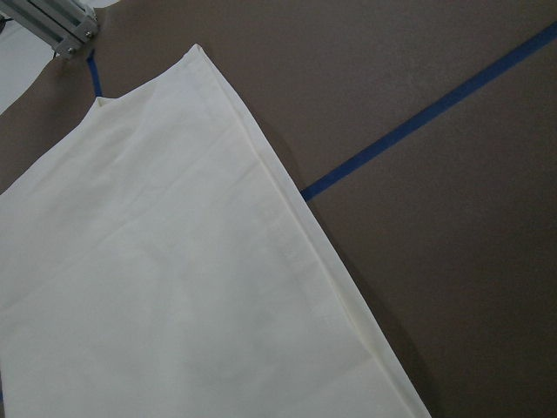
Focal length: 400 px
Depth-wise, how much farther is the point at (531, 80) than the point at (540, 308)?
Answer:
Approximately 41 mm.
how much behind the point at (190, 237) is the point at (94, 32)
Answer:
Approximately 187 mm.
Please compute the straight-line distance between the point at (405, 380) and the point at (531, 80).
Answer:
Approximately 196 mm.
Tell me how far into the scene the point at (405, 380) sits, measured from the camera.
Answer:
Approximately 224 mm.
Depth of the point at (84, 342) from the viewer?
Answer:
Approximately 345 mm.
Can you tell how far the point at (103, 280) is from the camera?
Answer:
Approximately 362 mm.
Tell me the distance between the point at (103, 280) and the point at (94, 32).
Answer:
Approximately 339 mm.
